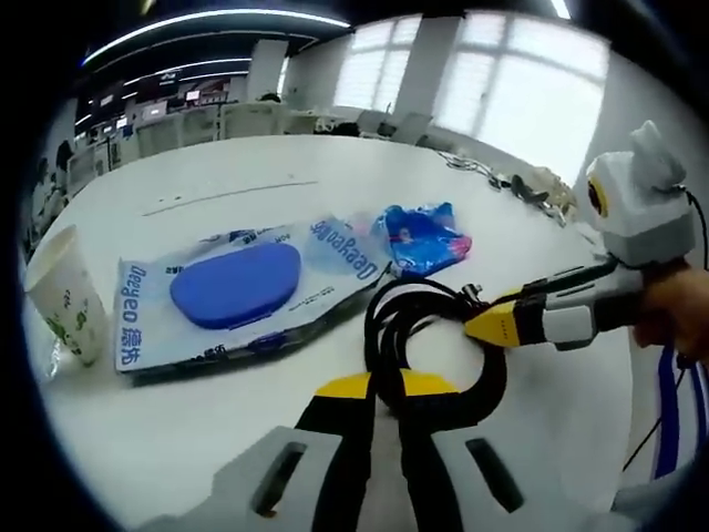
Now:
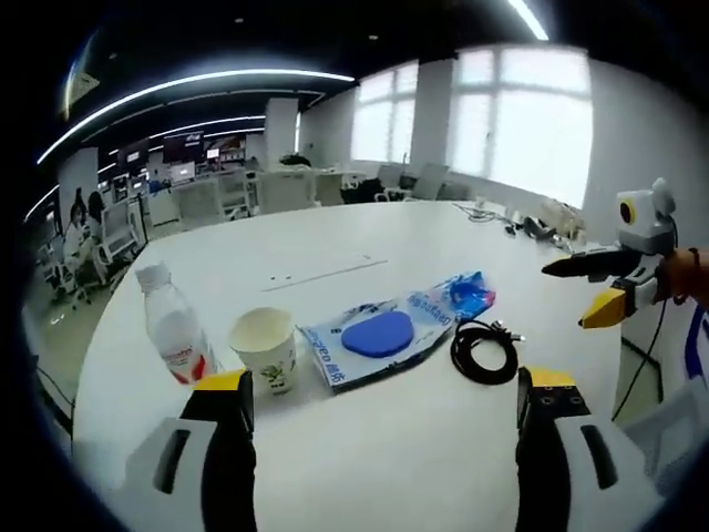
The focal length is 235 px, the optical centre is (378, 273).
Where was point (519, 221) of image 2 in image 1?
[505, 179]
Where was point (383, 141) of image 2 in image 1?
[370, 89]
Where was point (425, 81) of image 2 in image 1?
[426, 35]
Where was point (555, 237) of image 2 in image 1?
[545, 204]
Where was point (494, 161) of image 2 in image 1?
[485, 122]
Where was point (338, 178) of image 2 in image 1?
[313, 120]
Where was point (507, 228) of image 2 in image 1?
[491, 182]
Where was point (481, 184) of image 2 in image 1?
[466, 142]
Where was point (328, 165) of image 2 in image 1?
[307, 108]
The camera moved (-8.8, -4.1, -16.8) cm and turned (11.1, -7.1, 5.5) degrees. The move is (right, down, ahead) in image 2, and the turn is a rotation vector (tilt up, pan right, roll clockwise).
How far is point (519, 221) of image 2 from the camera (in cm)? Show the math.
Match in image 1: (505, 179)
Lens distortion: too large to triangulate
Estimated depth ≈ 114.1 cm
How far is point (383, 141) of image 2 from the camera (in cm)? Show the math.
Match in image 1: (370, 89)
Lens distortion: too large to triangulate
Estimated depth ≈ 352.7 cm
